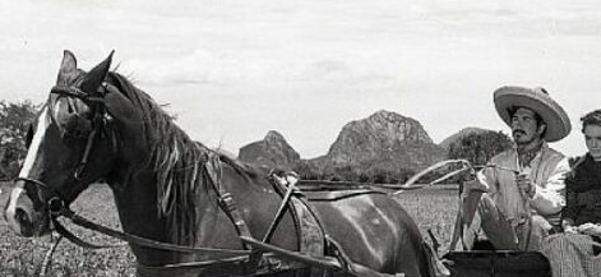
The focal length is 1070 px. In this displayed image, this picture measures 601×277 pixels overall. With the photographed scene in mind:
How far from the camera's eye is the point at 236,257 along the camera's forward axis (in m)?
5.44

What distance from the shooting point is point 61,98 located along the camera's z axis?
5.12 meters

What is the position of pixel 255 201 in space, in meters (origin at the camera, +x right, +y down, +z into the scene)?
(-0.24, 0.34, 5.83)

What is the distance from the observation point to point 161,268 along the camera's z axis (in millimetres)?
5398

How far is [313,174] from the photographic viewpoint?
10739 millimetres

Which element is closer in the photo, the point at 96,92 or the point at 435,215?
the point at 96,92

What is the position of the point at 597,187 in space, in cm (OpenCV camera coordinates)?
(213, 35, 754)

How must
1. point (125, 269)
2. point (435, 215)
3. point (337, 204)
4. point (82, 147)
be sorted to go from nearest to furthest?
point (82, 147) → point (337, 204) → point (125, 269) → point (435, 215)

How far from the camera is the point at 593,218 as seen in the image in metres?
7.55

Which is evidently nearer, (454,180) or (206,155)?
(206,155)

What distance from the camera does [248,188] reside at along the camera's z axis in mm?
5869

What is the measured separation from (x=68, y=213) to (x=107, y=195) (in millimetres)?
43146

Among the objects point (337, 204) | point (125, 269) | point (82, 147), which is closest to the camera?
point (82, 147)

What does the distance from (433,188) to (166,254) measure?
2.10 metres

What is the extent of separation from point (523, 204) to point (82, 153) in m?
3.27

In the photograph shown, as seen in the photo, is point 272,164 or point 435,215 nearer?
point 272,164

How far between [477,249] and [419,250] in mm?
765

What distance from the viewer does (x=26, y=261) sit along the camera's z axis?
13253 mm

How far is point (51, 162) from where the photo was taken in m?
5.05

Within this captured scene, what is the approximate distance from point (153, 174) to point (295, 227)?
89 cm

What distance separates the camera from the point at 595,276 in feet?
22.2

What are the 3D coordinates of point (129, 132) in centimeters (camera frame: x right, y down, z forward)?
(-84, -3, 533)

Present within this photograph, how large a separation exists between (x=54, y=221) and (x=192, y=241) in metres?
0.73
